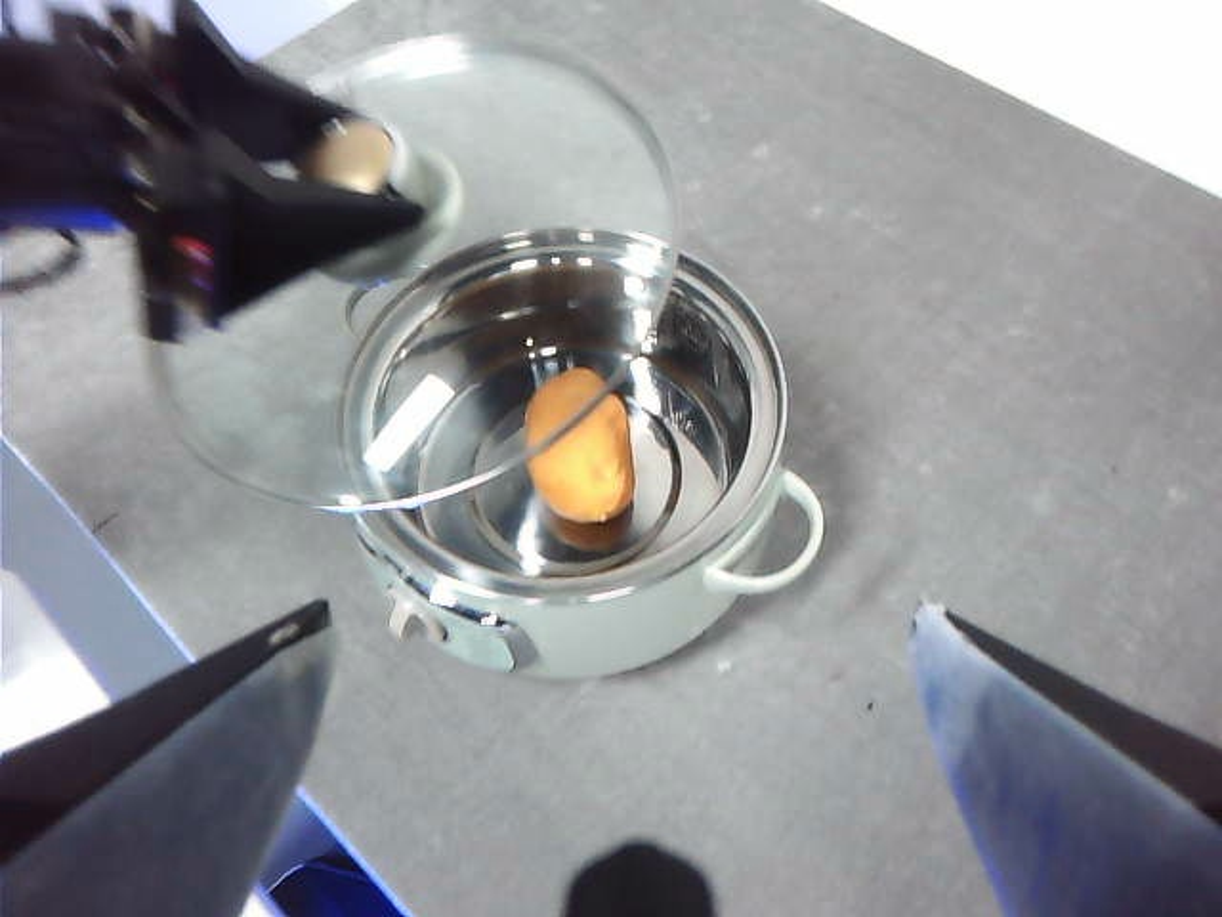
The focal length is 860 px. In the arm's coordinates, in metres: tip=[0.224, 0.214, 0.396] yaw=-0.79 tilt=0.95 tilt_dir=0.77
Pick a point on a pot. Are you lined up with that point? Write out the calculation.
Pot: at (757, 342)
Going straight down, the gripper lands at: (604, 903)
Offset right in the picture ≈ 0.075 m
Offset up in the picture ≈ 0.258 m
Picture right, in the arm's axes = (cos(yaw), sin(yaw)) = (cos(-0.79), sin(-0.79)) = (0.704, -0.710)
Picture up, in the arm's axes = (-sin(yaw), cos(yaw)) = (0.710, 0.704)
Move = offset right × picture right + offset up × picture up = 0.075 × (0.704, -0.710) + 0.258 × (0.710, 0.704) = (0.236, 0.128) m
Target = tip + move = (0.224, 0.214) + (0.236, 0.128) = (0.460, 0.342) m
Distance to move = √(0.236² + 0.128²) = 0.268 m
Lined up (within 0.02 m)? 0.268 ≥ 0.02, so no
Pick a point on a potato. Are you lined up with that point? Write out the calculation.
Potato: at (577, 444)
Going straight down, the gripper lands at: (604, 903)
Offset right in the picture ≈ -0.021 m
Offset up in the picture ≈ 0.211 m
Picture right, in the arm's axes = (cos(yaw), sin(yaw)) = (cos(-0.79), sin(-0.79)) = (0.704, -0.710)
Picture up, in the arm's axes = (-sin(yaw), cos(yaw)) = (0.710, 0.704)
Move = offset right × picture right + offset up × picture up = -0.021 × (0.704, -0.710) + 0.211 × (0.710, 0.704) = (0.135, 0.163) m
Target = tip + move = (0.224, 0.214) + (0.135, 0.163) = (0.359, 0.377) m
Distance to move = √(0.135² + 0.163²) = 0.212 m
Lined up (within 0.02 m)? 0.212 ≥ 0.02, so no
